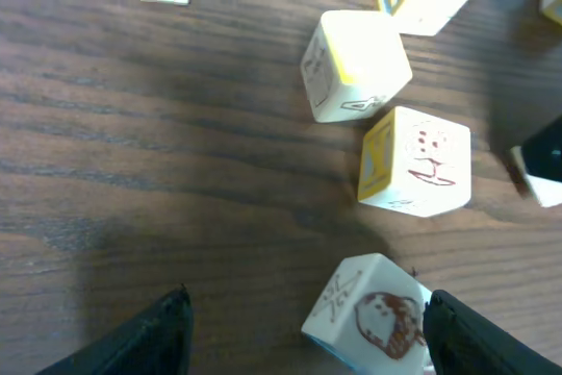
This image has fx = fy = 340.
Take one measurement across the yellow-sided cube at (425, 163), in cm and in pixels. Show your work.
Actual size: about 4.3 cm
Opposite edges: (361, 151), (471, 173)
Size in pixels = sqrt((471 - 361)^2 + (173 - 151)^2) = 112 px
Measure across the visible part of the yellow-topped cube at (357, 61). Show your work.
Actual size: about 4.2 cm
Opposite edges: (302, 76), (404, 49)
Size in pixels = sqrt((404 - 302)^2 + (76 - 49)^2) = 106 px
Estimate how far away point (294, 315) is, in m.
0.120
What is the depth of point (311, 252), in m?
0.129
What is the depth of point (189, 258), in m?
0.115
